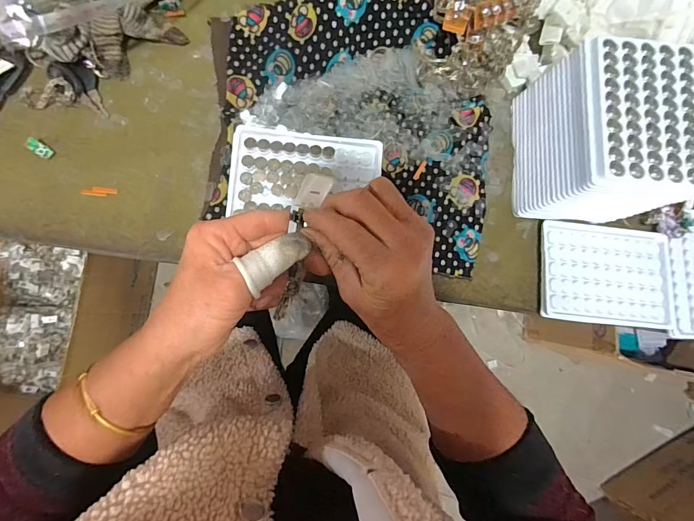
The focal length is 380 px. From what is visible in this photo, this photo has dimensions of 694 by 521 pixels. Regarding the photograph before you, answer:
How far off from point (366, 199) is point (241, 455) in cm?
18.9

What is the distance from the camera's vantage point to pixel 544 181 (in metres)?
0.365

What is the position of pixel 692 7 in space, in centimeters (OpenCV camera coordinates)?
(31.0, -22.9, 35.5)

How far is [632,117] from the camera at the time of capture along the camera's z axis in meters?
0.313

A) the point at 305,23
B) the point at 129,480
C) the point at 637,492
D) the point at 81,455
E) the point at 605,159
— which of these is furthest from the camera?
the point at 637,492

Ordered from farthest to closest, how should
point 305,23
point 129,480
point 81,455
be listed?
point 305,23, point 81,455, point 129,480

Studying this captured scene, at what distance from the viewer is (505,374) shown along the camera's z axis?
110.4 centimetres

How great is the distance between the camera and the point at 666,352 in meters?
1.024

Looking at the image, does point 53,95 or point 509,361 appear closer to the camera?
point 53,95

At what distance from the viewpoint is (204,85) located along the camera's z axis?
1.192ft

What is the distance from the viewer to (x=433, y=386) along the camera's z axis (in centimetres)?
29.2

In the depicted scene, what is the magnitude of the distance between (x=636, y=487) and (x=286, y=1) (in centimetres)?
136.1

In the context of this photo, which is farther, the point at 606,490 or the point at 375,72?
the point at 606,490

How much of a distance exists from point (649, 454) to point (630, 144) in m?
1.182

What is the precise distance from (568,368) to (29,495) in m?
1.225

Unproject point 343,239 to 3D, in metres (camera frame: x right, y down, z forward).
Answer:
(-0.003, -0.014, 0.241)

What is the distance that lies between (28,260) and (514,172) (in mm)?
953

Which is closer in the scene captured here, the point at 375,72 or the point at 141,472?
the point at 141,472

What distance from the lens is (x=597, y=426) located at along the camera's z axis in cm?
112.3

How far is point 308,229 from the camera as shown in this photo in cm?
26.7

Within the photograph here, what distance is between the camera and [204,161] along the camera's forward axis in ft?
1.161

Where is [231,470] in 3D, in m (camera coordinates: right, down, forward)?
(-0.076, 0.136, 0.252)

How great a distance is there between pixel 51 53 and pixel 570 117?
18.35 inches
